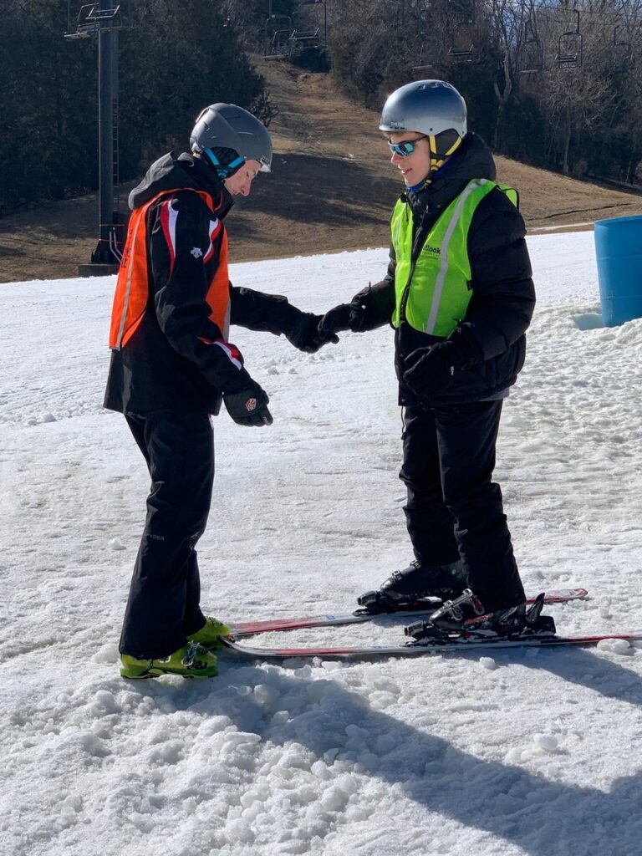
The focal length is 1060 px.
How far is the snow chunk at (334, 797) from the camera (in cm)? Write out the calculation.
Edge pixels: (321, 799), (347, 799)
Physical span ~ 6.5 cm
Span in the image = 347 - 321 = 26 px
Distance = focal length * physical span / span in the image = 1060 * 6.5 / 26 = 265.0 cm
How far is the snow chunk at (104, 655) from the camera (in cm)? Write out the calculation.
Edge pixels: (92, 657), (117, 657)
Physical span ~ 8.5 cm
Span in the image = 117 - 92 = 25 px
Distance = focal length * physical span / span in the image = 1060 * 8.5 / 25 = 360.4 cm
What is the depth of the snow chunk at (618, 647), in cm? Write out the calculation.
Edge pixels: (597, 645), (635, 649)
Physical span ~ 12.4 cm
Span in the image = sqrt((635 - 597)**2 + (649 - 645)**2) = 38 px
Distance = focal length * physical span / span in the image = 1060 * 12.4 / 38 = 345.9 cm
